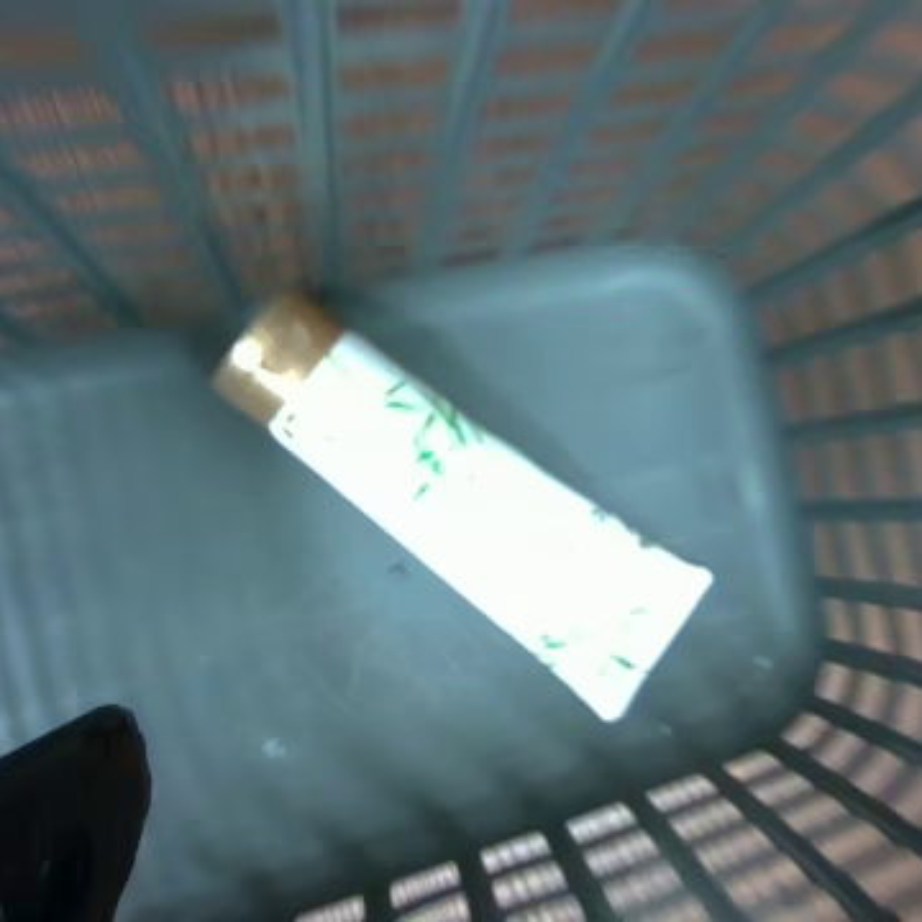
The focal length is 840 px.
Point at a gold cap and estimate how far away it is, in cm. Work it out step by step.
Pixel: (288, 341)
Endpoints: (234, 404), (315, 308)
Span in the image = sqrt((315 - 234)**2 + (404 - 308)**2) = 126 px
Actual span ~ 4.5 cm
Depth = focal length * actual span / span in the image = 840 * 4.5 / 126 = 30.0 cm
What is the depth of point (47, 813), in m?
0.08
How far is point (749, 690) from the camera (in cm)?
38.2
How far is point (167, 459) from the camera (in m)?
0.33
